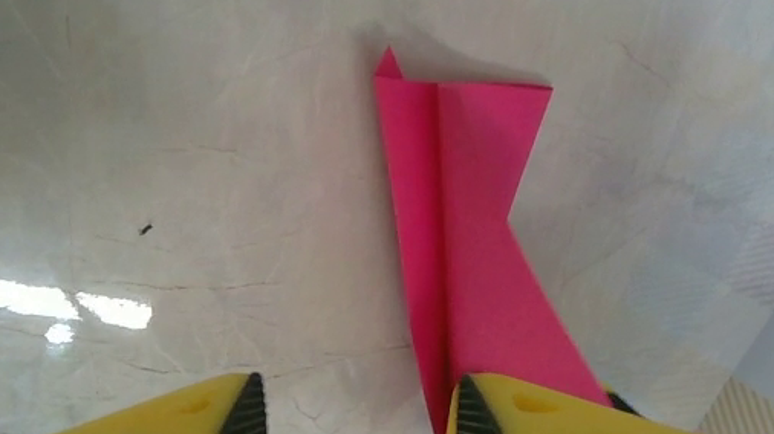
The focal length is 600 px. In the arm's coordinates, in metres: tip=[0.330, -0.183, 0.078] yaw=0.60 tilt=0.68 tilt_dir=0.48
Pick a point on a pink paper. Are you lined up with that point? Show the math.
Pink paper: pixel (458, 138)
Spot straight below the gripper: (189, 232)
Offset right in the picture ≈ 0.072 m
Offset up in the picture ≈ 0.005 m
Picture right, in the arm's axes = (cos(yaw), sin(yaw)) = (cos(0.60), sin(0.60)) = (0.825, 0.565)
Picture up, in the arm's axes = (-sin(yaw), cos(yaw)) = (-0.565, 0.825)
Move = offset right · picture right + offset up · picture up = 0.072 · (0.825, 0.565) + 0.005 · (-0.565, 0.825) = (0.057, 0.045) m
Target = tip + move = (0.330, -0.183) + (0.057, 0.045) = (0.387, -0.138) m
Distance to move = √(0.057² + 0.045²) = 0.073 m
Lined up (within 0.02 m)? 0.073 ≥ 0.02, so no
